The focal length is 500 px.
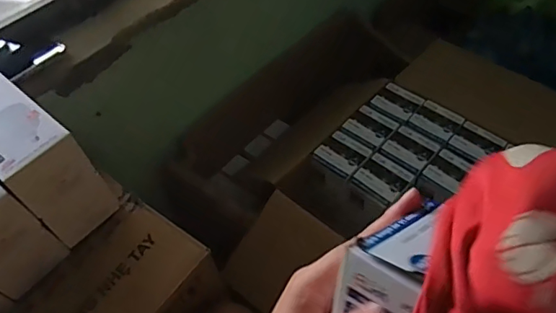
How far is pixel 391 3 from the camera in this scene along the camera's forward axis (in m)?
1.316

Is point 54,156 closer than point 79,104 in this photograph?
Yes

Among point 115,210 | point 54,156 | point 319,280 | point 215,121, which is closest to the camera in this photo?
point 319,280

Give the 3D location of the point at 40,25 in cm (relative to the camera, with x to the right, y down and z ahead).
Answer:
(-33.9, -18.7, 73.4)

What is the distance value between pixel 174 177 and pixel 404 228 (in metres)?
0.702

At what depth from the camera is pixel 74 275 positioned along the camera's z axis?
635 mm

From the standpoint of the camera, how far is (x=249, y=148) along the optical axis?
3.703 ft

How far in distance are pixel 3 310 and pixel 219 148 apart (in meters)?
0.492

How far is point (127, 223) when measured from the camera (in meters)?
0.668

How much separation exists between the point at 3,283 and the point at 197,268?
219mm

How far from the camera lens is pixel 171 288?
2.008ft

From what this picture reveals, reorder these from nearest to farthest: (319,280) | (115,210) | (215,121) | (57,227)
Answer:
(319,280) → (57,227) → (115,210) → (215,121)

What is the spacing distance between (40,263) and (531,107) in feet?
2.871

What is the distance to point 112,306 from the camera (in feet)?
1.994

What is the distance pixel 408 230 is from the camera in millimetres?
269

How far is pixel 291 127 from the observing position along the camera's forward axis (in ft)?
3.346

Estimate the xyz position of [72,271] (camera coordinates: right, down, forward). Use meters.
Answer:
(-0.257, 0.145, 0.639)

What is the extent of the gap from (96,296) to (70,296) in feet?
0.106

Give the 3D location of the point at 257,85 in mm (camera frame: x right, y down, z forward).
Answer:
(-41, -143, 1010)

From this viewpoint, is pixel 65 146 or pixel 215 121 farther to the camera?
pixel 215 121

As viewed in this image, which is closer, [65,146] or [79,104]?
[65,146]

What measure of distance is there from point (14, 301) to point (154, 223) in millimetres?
184

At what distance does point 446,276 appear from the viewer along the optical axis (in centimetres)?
21.3
